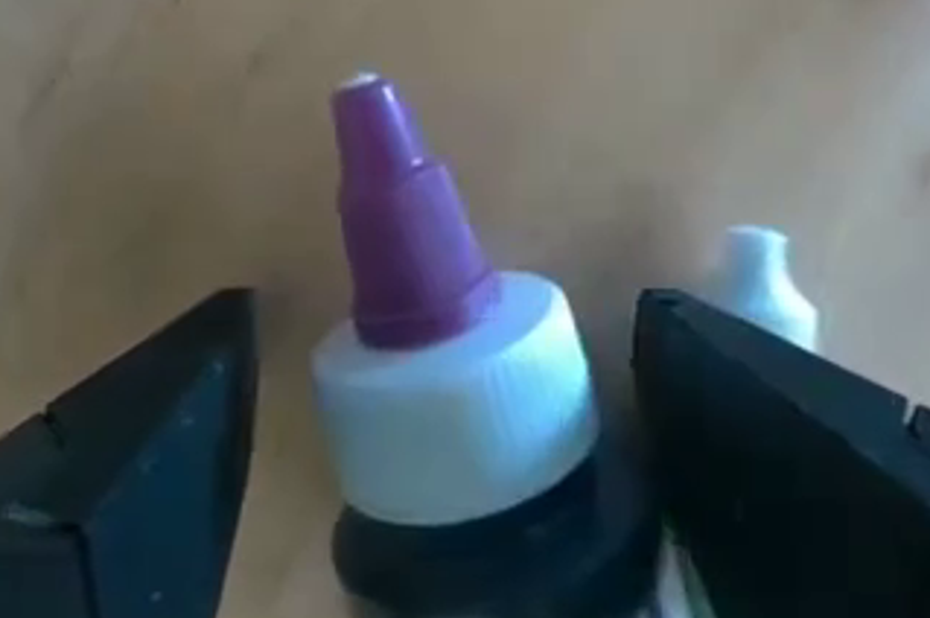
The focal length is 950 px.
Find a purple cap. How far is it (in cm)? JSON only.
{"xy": [424, 275], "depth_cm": 8.9}
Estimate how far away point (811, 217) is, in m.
0.123
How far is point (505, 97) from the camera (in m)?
0.113
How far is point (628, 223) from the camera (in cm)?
11.8
